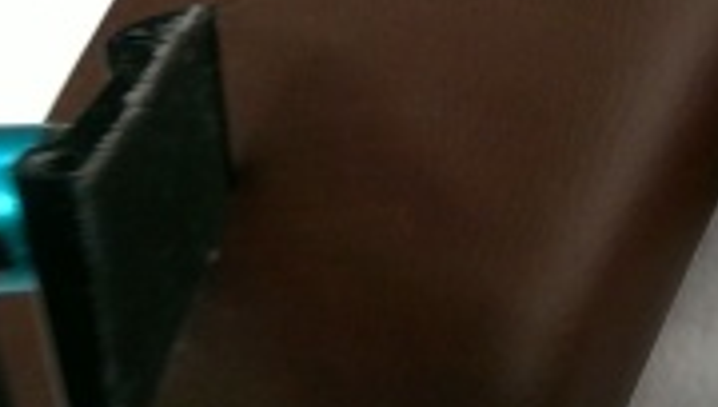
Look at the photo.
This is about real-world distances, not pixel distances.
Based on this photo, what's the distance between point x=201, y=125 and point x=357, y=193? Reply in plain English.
Somewhere around 0.02 meters.

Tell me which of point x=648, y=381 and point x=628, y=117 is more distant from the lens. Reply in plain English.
Point x=648, y=381, by depth.

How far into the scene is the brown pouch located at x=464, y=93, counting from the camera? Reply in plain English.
Estimated at 0.10 meters.

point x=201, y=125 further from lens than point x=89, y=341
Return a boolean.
true

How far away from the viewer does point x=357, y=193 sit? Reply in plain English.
I'd say 0.10 meters.

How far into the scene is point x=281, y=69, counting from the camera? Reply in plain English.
Maybe 0.11 meters.

